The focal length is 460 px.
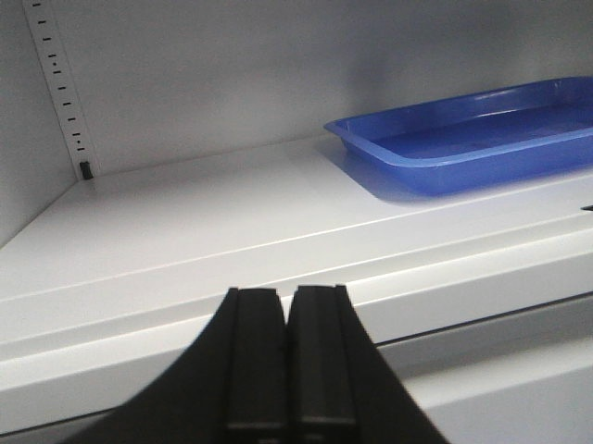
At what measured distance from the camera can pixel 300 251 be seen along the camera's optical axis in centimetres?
28.9

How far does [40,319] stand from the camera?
0.256 meters

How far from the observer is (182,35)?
58.9cm

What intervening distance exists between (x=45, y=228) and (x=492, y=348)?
0.377 metres

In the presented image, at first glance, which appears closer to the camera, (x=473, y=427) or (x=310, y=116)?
(x=473, y=427)

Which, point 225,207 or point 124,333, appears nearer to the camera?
point 124,333

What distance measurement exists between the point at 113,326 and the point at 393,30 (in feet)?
1.797

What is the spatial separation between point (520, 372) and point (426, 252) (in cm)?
8.5

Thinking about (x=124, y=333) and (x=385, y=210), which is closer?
(x=124, y=333)

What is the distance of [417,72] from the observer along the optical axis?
653mm

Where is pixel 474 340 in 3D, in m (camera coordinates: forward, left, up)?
(0.248, -0.101, -0.075)

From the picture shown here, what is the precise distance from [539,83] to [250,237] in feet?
1.480

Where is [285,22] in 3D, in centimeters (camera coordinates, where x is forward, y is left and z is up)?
(60.7, 0.1, 23.7)

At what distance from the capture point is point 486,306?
0.242 meters

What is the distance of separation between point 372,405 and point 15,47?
56.6cm

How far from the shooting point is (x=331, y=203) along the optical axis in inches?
14.29

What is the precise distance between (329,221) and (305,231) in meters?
0.021

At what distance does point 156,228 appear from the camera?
0.379 meters

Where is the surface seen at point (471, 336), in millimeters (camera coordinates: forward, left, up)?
(246, -99, -72)

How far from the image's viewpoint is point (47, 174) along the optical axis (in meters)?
0.521

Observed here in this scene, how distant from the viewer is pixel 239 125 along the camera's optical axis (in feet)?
2.070

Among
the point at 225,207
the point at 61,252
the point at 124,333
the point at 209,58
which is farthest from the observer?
the point at 209,58

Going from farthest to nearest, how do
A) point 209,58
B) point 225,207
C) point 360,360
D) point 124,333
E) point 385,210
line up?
point 209,58
point 225,207
point 385,210
point 124,333
point 360,360
